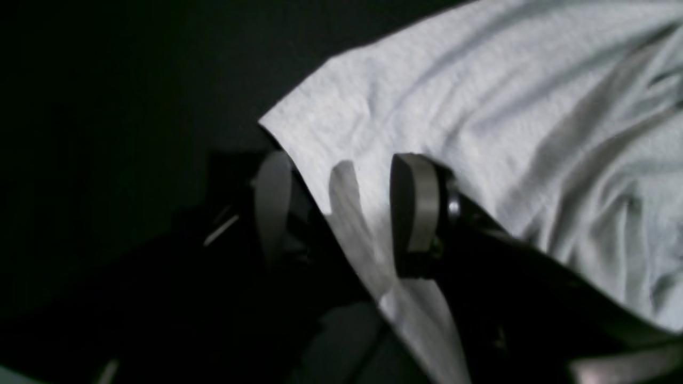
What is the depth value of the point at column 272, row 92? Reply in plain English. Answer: The point at column 272, row 92 appears at a camera distance of 0.177 metres.
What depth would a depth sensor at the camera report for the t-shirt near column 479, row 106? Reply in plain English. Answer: The t-shirt near column 479, row 106 has a depth from the camera of 0.186 metres.
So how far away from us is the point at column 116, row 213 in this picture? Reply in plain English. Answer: The estimated depth of the point at column 116, row 213 from the camera is 0.166 metres.
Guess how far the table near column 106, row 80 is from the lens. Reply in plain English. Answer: Along the camera's viewing axis, the table near column 106, row 80 is 0.173 metres out.
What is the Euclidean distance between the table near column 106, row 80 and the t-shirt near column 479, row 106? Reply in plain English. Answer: Measured point to point, the table near column 106, row 80 and the t-shirt near column 479, row 106 are 0.231 metres apart.
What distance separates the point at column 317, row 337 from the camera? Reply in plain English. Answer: The depth of the point at column 317, row 337 is 0.180 metres.
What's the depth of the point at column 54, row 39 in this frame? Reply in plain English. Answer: The point at column 54, row 39 is at a depth of 0.171 metres.
